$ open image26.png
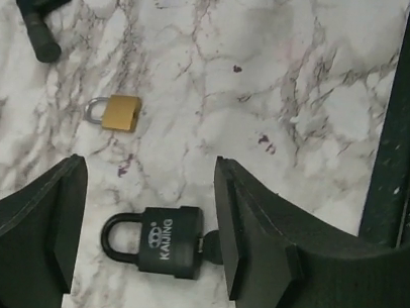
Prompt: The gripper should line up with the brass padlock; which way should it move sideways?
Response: Left.

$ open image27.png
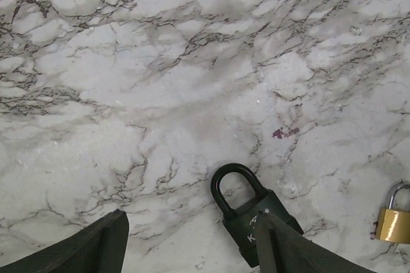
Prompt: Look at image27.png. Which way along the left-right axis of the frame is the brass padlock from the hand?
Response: Right.

